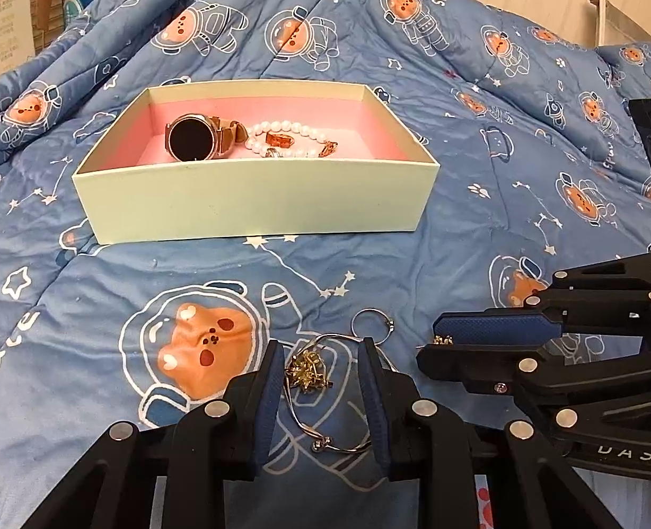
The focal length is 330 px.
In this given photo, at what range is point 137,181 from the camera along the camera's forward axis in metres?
0.14

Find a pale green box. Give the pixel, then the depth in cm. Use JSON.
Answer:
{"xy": [254, 204], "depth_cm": 16.2}

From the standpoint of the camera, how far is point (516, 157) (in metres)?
0.31

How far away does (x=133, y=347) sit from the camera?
120 millimetres

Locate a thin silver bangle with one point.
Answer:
[318,429]

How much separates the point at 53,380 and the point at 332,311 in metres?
0.14

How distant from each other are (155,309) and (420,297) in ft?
0.43

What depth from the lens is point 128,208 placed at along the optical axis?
146mm

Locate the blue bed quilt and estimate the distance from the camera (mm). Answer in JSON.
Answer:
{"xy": [58, 289], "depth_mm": 129}

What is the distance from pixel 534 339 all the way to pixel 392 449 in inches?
3.63

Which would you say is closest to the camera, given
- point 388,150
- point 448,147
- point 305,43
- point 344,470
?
point 344,470

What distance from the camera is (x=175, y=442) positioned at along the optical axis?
0.200ft

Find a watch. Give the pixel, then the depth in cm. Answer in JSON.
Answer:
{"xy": [196, 139], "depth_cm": 20.8}

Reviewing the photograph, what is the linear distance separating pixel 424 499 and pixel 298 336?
0.316 feet

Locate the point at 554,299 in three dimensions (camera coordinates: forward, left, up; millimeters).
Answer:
(118, -102, -15)

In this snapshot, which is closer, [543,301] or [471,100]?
[543,301]

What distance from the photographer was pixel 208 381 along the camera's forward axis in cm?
11.8

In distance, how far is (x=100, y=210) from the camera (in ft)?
0.47

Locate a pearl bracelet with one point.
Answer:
(281, 130)

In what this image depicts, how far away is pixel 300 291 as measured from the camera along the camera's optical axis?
0.16 m

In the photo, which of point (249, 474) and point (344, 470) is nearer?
point (249, 474)

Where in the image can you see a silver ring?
[368,324]

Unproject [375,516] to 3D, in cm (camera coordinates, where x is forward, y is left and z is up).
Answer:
(8.7, -1.8, -8.7)
